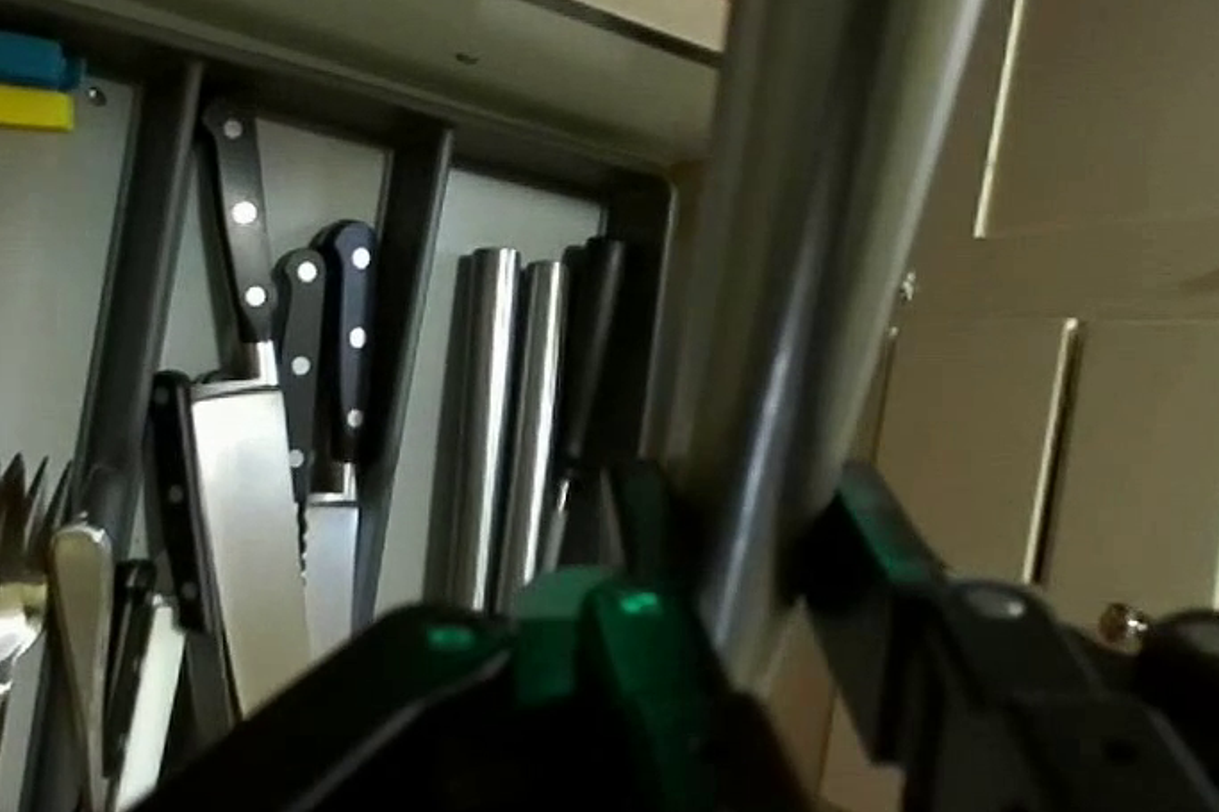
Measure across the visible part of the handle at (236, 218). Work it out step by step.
Actual size ≈ 9.9 cm
Opposite edges: (221, 98), (253, 346)
Apparent size = √((253 - 221)² + (346 - 98)²) = 250 px
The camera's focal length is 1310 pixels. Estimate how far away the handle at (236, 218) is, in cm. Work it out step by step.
Distance = focal length · actual size / apparent size = 1310 · 9.9 / 250 = 51.9 cm
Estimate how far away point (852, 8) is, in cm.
12.1
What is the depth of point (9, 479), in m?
0.51
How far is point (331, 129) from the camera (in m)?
0.55
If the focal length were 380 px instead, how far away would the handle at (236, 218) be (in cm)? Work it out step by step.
Distance = focal length · actual size / apparent size = 380 · 9.9 / 250 = 15.0 cm
